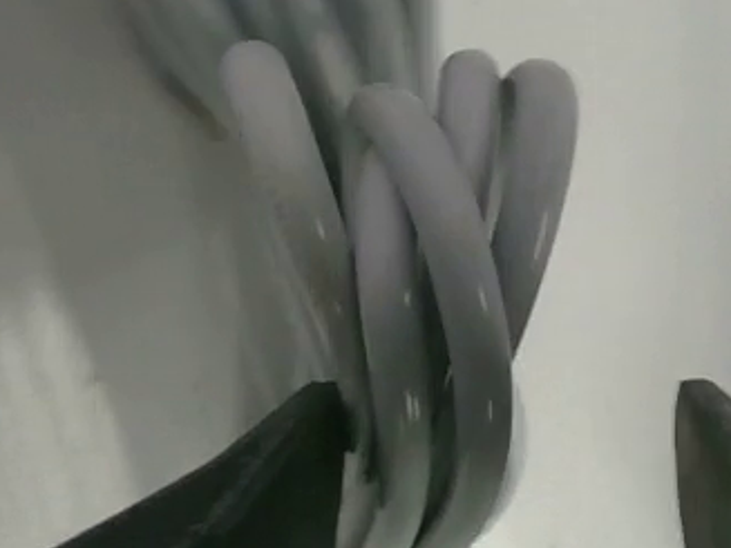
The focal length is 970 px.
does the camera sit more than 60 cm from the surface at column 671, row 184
nope
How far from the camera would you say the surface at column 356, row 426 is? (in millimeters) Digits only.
137
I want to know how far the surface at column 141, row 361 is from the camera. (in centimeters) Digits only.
18.4
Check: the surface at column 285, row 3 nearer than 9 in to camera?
yep
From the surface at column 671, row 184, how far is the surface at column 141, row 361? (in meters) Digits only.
0.160
